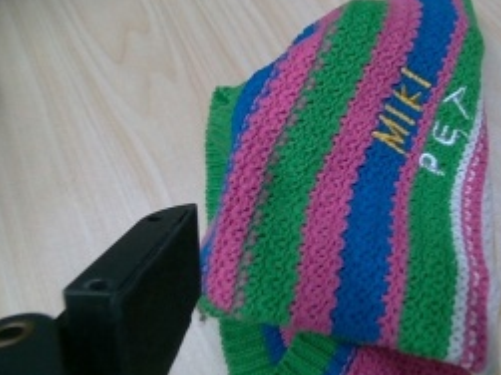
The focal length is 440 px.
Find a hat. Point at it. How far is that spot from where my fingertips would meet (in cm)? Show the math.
Where the fingertips would meet: pixel (349, 222), depth: about 11.2 cm
Hat: pixel (352, 292), depth: about 12.8 cm
Ahead = object depth - fingertip depth = 12.8 - 11.2 = 1.6 cm
Right of the fingertips: about 0.2 cm
Down from the fingertips: about 2.2 cm
Straight-line distance = sqrt(ahead^2 + right^2 + down^2) = sqrt(1.6^2 + 0.2^2 + 2.2^2) = 2.7 cm
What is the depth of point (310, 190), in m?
0.141
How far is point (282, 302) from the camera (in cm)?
12.9
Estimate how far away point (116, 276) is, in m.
0.068
